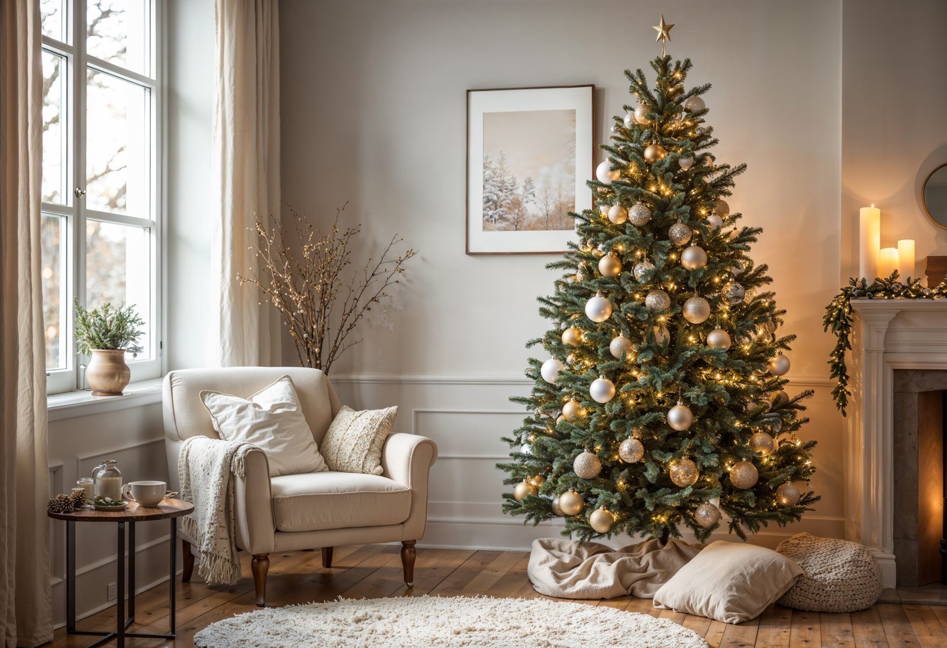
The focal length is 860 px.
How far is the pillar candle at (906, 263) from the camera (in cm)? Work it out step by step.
Opposite edges: (903, 239), (904, 283)
Physical size ≈ 20.2 cm
Apparent size = √((904 - 903)² + (283 - 239)²) = 44 px
Depth = focal length · physical size / apparent size = 860 · 20.2 / 44 = 394.8 cm
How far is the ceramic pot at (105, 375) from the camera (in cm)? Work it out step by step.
Opposite edges: (108, 349), (108, 396)
Physical size ≈ 18.7 cm
Apparent size = 396 - 349 = 47 px
Depth = focal length · physical size / apparent size = 860 · 18.7 / 47 = 342.2 cm
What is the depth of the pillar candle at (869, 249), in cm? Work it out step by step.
Opposite edges: (871, 205), (870, 283)
Physical size ≈ 35.4 cm
Apparent size = √((871 - 870)² + (283 - 205)²) = 78 px
Depth = focal length · physical size / apparent size = 860 · 35.4 / 78 = 390.3 cm
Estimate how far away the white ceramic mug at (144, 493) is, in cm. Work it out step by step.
Opposite edges: (121, 491), (166, 491)
Physical size ≈ 15.3 cm
Apparent size = 166 - 121 = 45 px
Depth = focal length · physical size / apparent size = 860 · 15.3 / 45 = 292.4 cm
